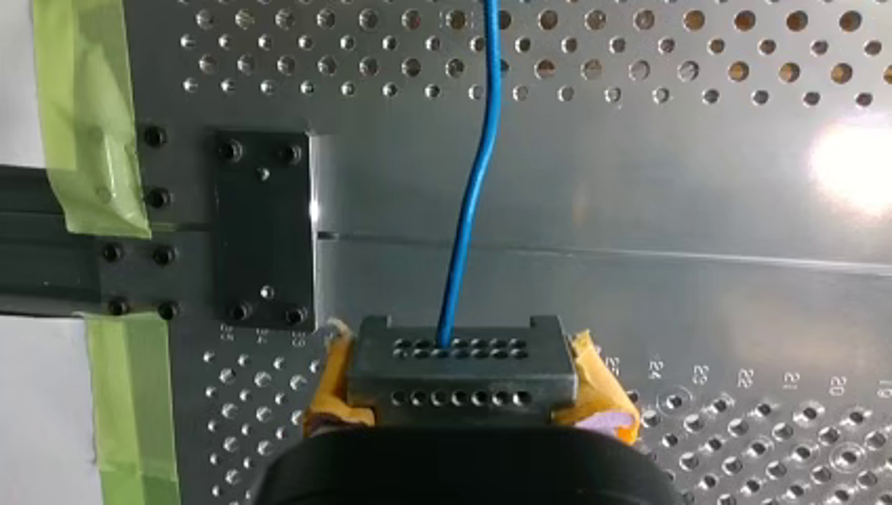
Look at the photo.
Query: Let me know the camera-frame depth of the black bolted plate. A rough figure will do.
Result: Maybe 32 centimeters.
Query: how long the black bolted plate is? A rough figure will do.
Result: My estimate is 10 centimeters.
